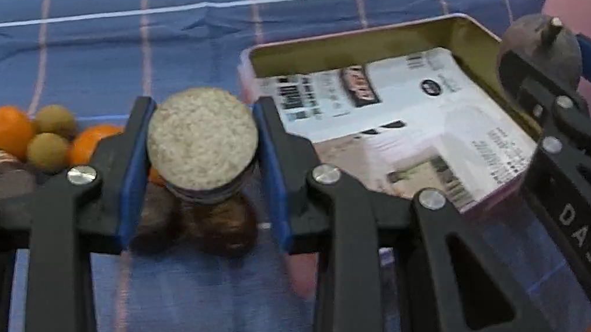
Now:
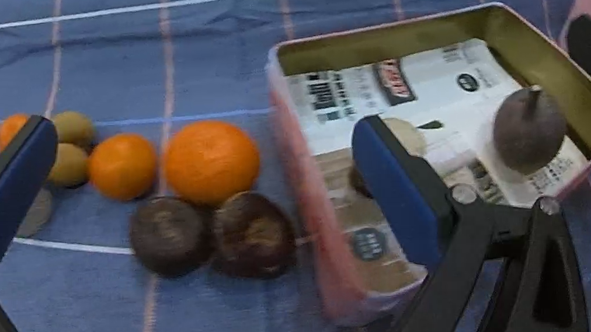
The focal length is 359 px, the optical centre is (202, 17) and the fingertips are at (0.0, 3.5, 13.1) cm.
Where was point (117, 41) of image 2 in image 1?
[99, 43]
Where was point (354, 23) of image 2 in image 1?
[322, 31]
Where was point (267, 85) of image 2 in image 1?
[240, 85]
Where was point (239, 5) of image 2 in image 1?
[213, 14]
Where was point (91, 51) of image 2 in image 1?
[76, 51]
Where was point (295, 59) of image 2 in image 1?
[266, 62]
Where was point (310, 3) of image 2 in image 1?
[281, 13]
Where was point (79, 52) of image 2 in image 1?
[64, 53]
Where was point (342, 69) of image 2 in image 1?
[310, 73]
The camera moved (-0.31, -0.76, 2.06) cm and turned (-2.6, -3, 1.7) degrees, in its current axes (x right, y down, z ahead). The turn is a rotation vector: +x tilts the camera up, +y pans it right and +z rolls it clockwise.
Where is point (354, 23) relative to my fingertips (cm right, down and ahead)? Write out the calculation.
In image 1: (322, 31)
Lens distortion: too large to triangulate
Estimated depth ≈ 24.7 cm
Right of the camera ≈ 11.2 cm
Down from the camera ≈ 0.4 cm
From the fingertips = (right, down, depth) − fingertips = (11.2, 0.4, 24.7) − (0.0, 3.5, 13.1) = (11.2, -3.1, 11.6) cm
If I closed now, would that point be between the fingertips? no
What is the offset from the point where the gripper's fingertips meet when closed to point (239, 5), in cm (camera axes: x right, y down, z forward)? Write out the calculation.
In image 1: (213, 14)
Lens distortion: small
Without the rotation = (213, 14) rotated by (2.6, 3, -1.7) degrees = (232, -3)
Parallax in y = -3 − 5 = -8 px, too small to triangulate
Estimated depth ≈ 26.0 cm
Right of the camera = (x − centre x) × depth ÷ focal length = (239 − 202) × 26.0 ÷ 359 = 2.7 cm
Down from the camera = (y − centre y) × depth ÷ focal length = (5 − 17) × 26.0 ÷ 359 = -0.9 cm
From the fingertips = (right, down, depth) − fingertips = (2.7, -0.9, 26.0) − (0.0, 3.5, 13.1) = (2.7, -4.4, 12.9) cm
If I closed now, would that point be between the fingertips? no
